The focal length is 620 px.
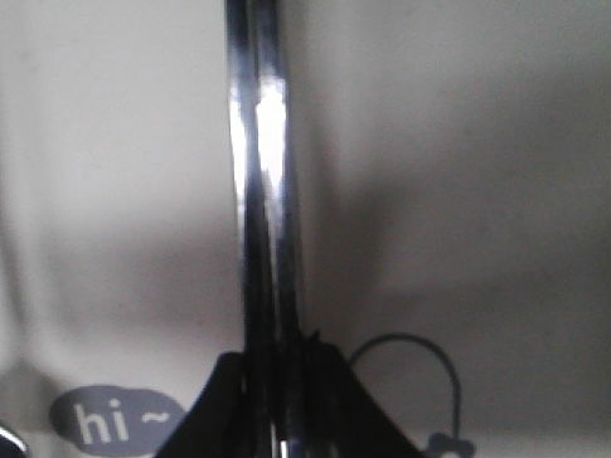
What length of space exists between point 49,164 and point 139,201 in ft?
0.065

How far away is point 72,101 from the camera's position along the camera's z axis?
0.119m

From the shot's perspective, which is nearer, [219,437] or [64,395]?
[219,437]

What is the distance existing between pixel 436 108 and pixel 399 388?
5.6 cm

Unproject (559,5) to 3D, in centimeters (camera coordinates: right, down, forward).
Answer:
(4.3, -3.8, 10.8)

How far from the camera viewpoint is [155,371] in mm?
133

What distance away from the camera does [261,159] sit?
11.5cm

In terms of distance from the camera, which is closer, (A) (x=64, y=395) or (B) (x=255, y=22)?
(B) (x=255, y=22)

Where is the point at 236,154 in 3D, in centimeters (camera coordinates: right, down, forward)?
(-1.3, -1.4, 11.6)

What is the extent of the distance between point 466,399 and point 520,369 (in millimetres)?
12

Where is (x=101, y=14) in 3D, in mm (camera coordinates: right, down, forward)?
(-38, -40, 115)

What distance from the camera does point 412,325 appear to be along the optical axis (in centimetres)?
12.5

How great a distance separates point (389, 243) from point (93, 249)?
0.061m

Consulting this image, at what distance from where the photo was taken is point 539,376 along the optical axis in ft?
0.409

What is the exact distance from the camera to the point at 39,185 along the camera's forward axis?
0.408ft

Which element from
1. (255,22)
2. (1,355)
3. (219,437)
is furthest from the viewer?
(1,355)

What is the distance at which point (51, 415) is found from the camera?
138 millimetres

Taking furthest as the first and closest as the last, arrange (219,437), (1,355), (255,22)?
(1,355), (255,22), (219,437)

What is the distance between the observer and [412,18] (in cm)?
11.1

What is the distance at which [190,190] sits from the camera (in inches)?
4.80

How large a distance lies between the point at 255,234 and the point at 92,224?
0.035 meters

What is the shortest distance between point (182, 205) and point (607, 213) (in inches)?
3.11

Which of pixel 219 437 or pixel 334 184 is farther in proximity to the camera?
pixel 334 184
